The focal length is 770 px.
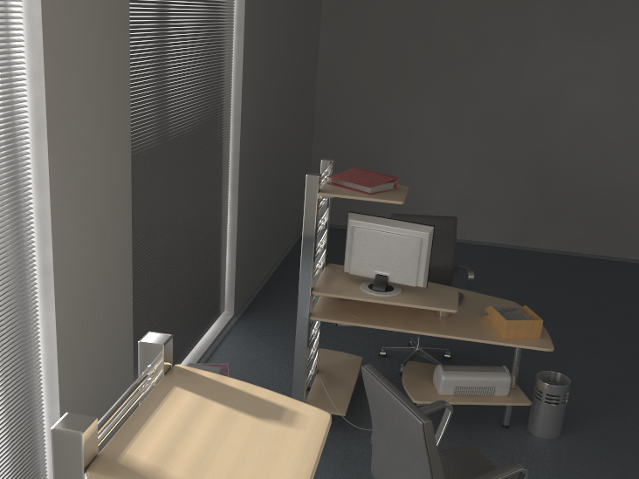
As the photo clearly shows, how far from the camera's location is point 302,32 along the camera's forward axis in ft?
25.0

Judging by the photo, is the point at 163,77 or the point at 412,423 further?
the point at 163,77

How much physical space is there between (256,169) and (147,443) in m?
4.76

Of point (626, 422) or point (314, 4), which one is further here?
point (314, 4)

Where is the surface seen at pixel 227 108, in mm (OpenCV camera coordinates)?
(-663, -941, 5630)

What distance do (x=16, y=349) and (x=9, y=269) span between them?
34 cm

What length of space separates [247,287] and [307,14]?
115 inches

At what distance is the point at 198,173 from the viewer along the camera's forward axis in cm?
515

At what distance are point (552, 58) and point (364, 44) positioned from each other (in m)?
1.98

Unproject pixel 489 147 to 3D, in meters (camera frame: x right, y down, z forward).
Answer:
(1.87, -1.01, 8.55)

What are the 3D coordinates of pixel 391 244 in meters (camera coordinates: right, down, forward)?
(0.42, 0.03, 4.47)

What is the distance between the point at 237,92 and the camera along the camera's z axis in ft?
18.7

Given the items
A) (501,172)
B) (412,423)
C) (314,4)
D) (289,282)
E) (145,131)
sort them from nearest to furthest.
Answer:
(412,423) → (145,131) → (289,282) → (314,4) → (501,172)

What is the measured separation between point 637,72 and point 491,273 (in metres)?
2.59

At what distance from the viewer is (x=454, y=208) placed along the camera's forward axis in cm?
879

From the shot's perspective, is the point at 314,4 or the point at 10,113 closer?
the point at 10,113

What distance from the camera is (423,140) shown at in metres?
8.65

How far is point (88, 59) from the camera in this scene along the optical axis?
3.31 metres

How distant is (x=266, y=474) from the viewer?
5.47 feet

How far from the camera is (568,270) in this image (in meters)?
8.11

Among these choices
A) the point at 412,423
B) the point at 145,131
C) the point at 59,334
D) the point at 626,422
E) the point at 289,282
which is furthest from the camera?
the point at 289,282

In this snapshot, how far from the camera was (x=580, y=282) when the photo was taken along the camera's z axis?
25.5 ft

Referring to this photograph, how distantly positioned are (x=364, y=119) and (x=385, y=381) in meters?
5.95
